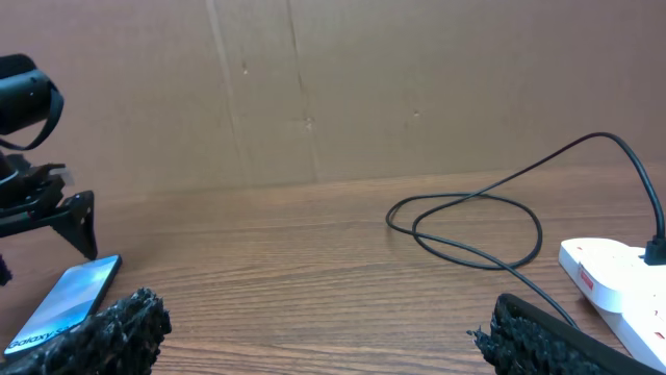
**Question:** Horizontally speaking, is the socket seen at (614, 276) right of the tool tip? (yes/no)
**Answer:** yes

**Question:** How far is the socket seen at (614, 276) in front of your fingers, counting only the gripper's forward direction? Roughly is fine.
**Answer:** 14 cm

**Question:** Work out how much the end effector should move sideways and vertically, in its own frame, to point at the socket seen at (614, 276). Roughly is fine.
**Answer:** right 23 cm, then down 11 cm

